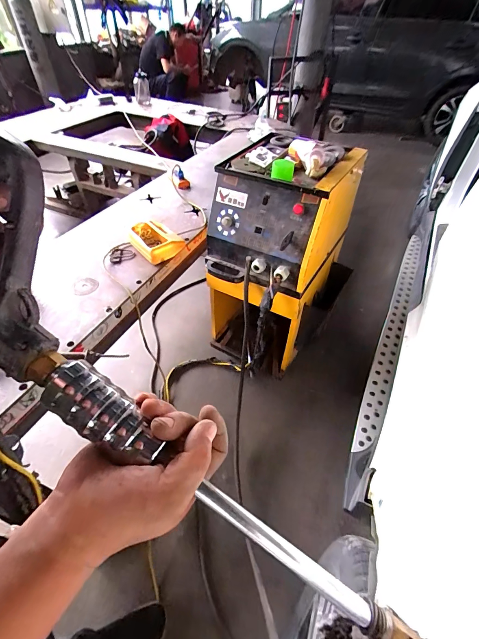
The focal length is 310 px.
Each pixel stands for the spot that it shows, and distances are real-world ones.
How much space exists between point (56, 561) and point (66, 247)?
4.158 feet

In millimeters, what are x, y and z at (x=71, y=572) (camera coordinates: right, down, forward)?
(-109, 164, 204)

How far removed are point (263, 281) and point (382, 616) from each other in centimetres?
92.7

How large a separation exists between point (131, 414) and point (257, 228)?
867 millimetres

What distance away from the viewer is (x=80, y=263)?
3.883 feet

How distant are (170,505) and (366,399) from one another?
1.04m

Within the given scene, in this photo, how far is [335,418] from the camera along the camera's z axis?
130.4cm

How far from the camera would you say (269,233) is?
1003 mm

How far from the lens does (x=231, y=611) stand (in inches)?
34.73

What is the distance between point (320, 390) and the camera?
1357mm

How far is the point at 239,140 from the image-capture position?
2466 mm

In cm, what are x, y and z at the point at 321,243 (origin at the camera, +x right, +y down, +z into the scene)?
(26.8, -24.7, 102.5)

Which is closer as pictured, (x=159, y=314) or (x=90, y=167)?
(x=159, y=314)

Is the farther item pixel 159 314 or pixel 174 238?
pixel 159 314

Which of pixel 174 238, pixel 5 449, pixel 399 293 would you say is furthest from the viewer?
pixel 399 293

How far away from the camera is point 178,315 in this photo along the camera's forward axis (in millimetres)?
1789

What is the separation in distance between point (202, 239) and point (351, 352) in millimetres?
851

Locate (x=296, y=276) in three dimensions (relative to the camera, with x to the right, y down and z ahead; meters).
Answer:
(0.188, -0.142, 1.035)

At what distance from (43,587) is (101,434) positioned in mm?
94

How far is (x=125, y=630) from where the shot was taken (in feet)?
2.87

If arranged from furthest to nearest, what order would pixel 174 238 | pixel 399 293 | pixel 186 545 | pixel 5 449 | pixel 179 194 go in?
pixel 179 194 > pixel 399 293 > pixel 174 238 > pixel 186 545 > pixel 5 449

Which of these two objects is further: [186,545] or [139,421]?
[186,545]

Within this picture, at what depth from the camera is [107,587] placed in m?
0.94
